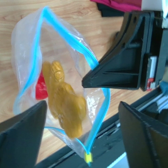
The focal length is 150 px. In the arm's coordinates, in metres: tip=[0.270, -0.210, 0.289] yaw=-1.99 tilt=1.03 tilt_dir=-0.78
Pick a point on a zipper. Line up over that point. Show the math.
Zipper: at (35, 55)
Where the gripper would land: (62, 102)
Offset right in the picture: about -0.034 m
Offset up in the picture: about 0.056 m
Picture right, in the arm's axes = (cos(yaw), sin(yaw)) = (cos(-1.99), sin(-1.99)) = (-0.407, -0.913)
Picture up, in the arm's axes = (-sin(yaw), cos(yaw)) = (0.913, -0.407)
Move = offset right * picture right + offset up * picture up = -0.034 * (-0.407, -0.913) + 0.056 * (0.913, -0.407) = (0.065, 0.008) m
Goal = tip + move = (0.270, -0.210) + (0.065, 0.008) = (0.335, -0.202) m
Length of the move = sqrt(0.065^2 + 0.008^2) = 0.065 m
Lined up before the move (within 0.02 m)? 0.065 >= 0.02, so no
